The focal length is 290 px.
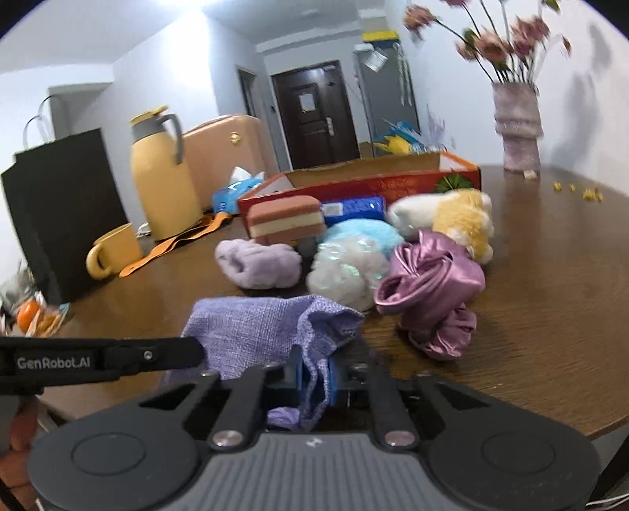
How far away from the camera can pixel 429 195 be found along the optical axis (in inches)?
11.72

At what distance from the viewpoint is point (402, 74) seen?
2.405 meters

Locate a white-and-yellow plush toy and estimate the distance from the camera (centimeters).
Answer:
[451, 219], 23.2 centimeters

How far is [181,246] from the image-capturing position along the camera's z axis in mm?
523

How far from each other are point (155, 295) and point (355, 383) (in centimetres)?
33.7

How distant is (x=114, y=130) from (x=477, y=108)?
147.10 inches

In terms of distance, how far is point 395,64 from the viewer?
2363 millimetres

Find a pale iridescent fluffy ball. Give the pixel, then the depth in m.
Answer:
[346,275], 0.204 m

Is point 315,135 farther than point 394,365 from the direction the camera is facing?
Yes

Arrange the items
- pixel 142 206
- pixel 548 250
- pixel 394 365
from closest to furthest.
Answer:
pixel 394 365 → pixel 548 250 → pixel 142 206

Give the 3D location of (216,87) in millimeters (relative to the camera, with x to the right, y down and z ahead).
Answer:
(-1039, -2053, 2421)

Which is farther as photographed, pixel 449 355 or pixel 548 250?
pixel 548 250

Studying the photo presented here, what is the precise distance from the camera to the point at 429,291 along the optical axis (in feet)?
0.468

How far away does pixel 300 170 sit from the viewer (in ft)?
1.879

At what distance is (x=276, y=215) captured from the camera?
0.268 m

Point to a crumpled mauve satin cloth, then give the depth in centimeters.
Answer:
(428, 291), 14.3 centimeters

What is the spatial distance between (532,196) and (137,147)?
32.01 inches

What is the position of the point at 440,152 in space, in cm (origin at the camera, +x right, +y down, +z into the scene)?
(24.4, -25.7, 49.5)

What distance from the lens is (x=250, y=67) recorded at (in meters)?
3.278

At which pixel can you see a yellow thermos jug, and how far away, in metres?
(161, 181), 0.560 metres

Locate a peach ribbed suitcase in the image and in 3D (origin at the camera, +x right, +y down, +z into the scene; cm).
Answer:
(228, 157), at (-22.3, -32.2, 67.2)

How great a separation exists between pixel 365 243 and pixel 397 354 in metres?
0.089
